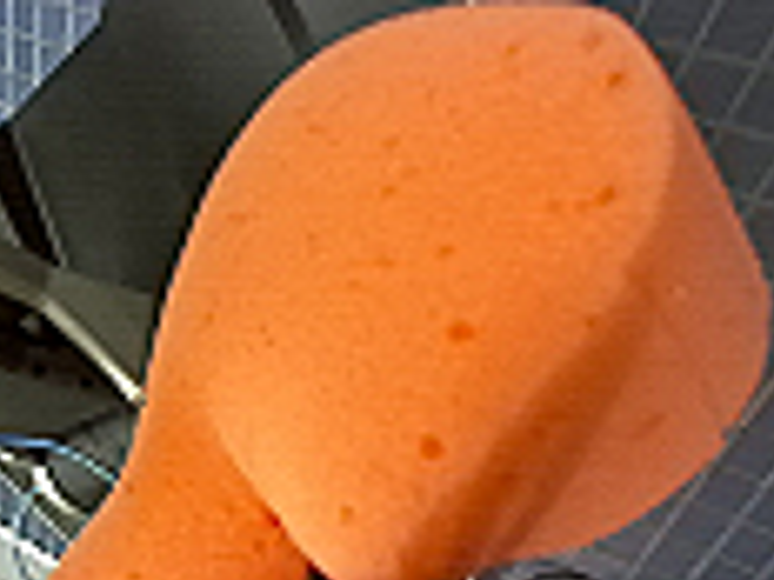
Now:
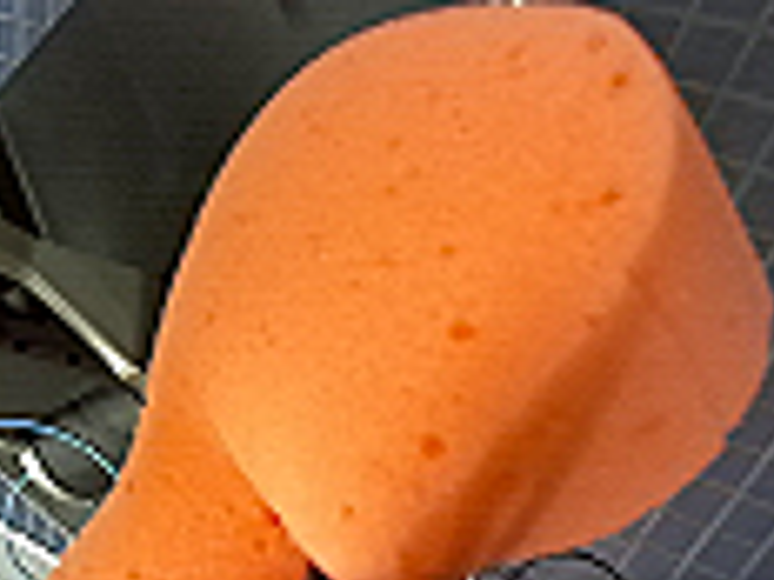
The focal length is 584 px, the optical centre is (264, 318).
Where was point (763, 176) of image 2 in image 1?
[765, 208]
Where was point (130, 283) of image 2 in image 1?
[142, 309]
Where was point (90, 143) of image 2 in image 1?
[105, 166]
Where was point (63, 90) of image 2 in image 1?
[81, 114]
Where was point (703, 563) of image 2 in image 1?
out of view
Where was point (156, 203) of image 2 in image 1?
[169, 226]
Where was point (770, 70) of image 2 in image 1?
[771, 105]
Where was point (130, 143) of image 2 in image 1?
[144, 168]
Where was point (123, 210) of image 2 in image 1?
[136, 231]
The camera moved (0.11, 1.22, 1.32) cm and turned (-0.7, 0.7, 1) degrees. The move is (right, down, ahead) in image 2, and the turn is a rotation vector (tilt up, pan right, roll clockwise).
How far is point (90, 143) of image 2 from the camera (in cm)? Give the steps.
Match in image 1: (105, 166)
Lens distortion: small
Without the rotation = (105, 166) rotated by (0.7, -0.7, -1) degrees = (94, 161)
Disparity in y = 161 − 143 = 18 px
Pixels from centre = 161 − 318 = -157 px
Depth = (focal length × move down − pixels from centre × move ahead) / disparity = (584 × 1.22 − (-157) × 1.32) / 18 = (712.48 − (-207.24)) / 18 = 919.72 / 18 = 51.1 cm
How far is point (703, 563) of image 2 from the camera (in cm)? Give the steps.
Match in image 1: out of view, so can't triangulate
Depth ≈ 64.2 cm
